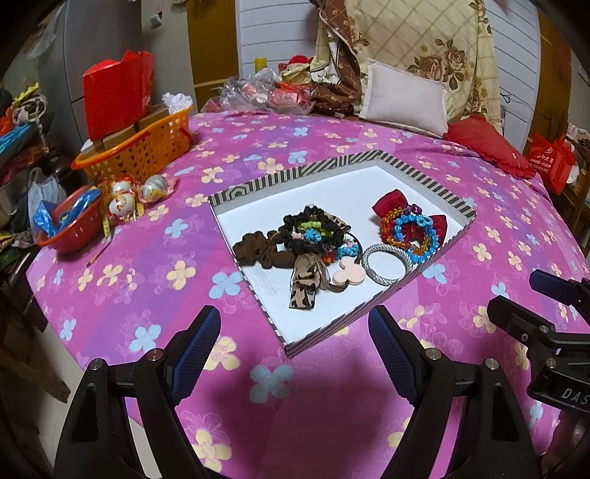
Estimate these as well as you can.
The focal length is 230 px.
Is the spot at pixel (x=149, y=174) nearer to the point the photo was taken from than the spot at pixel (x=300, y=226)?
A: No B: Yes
A
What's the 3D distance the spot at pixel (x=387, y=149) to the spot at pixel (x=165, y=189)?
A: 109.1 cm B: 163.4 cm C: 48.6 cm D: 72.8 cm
C
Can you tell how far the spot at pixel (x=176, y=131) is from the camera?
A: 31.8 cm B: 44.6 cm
B
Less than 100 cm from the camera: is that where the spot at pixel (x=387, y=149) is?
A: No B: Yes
B
